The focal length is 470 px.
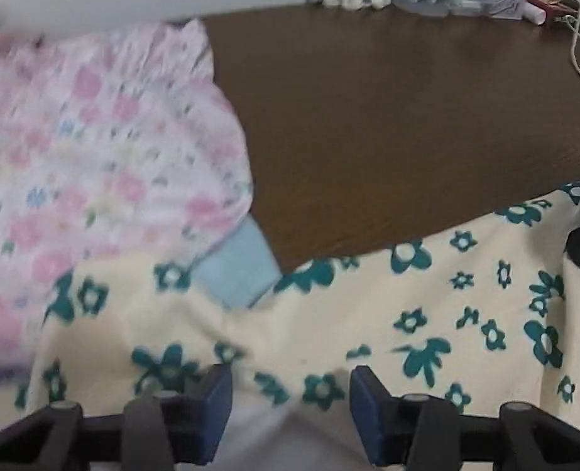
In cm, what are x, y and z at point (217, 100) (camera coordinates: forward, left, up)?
(30.2, 4.8, 9.0)

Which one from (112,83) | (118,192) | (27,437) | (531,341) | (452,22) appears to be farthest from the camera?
(452,22)

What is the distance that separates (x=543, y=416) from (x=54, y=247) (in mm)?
193

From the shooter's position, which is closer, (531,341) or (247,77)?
(531,341)

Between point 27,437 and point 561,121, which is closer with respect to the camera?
point 27,437

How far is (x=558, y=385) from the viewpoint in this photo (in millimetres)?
178

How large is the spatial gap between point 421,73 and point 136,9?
308 millimetres

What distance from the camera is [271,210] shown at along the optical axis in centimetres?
25.6

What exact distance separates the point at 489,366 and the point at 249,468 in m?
0.110

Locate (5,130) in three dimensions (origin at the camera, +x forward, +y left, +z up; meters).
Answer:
(0.228, 0.162, 0.062)

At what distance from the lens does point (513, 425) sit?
8.4cm

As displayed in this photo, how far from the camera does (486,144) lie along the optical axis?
330 millimetres

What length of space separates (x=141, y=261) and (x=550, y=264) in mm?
203

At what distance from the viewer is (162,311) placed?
16.2cm

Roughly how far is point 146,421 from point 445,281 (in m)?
0.162

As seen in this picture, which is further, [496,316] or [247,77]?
[247,77]

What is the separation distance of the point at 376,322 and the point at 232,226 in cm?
8.5

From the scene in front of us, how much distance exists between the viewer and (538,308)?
0.675 feet

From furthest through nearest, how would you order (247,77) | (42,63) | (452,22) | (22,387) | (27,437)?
1. (452,22)
2. (247,77)
3. (42,63)
4. (22,387)
5. (27,437)

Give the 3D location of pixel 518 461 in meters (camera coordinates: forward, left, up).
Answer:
(0.070, -0.041, -0.040)

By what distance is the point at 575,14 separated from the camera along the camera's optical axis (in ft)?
2.139

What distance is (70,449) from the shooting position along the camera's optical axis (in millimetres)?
75

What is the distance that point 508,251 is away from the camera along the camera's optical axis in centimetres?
22.6
